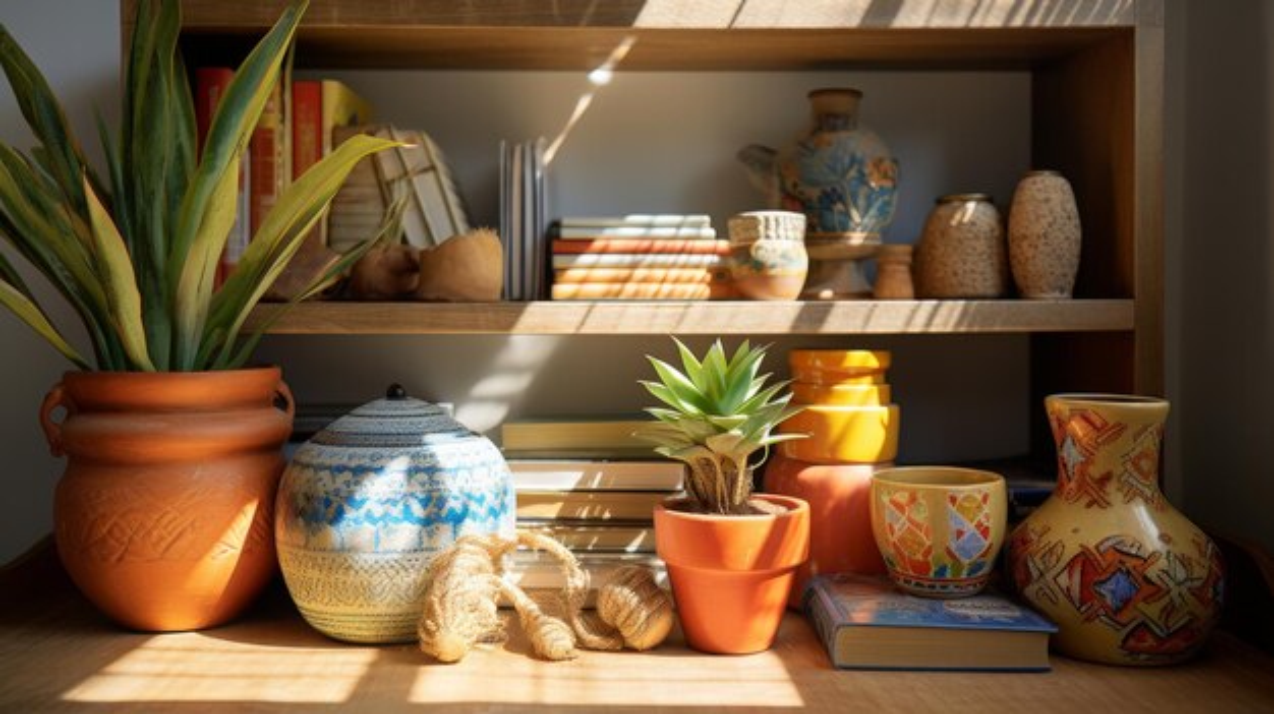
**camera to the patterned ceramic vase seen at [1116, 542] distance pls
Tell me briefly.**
It's about 1.4 metres away.

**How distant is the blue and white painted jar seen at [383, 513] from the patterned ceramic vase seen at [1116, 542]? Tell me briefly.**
The distance is about 0.6 metres.

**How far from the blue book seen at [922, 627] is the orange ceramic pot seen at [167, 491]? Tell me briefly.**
They're about 0.6 metres apart.

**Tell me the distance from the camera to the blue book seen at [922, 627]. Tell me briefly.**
1.4 metres from the camera.

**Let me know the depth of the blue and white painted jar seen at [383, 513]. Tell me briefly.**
Roughly 1.4 metres from the viewpoint.

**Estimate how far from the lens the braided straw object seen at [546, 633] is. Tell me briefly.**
Roughly 1.4 metres.

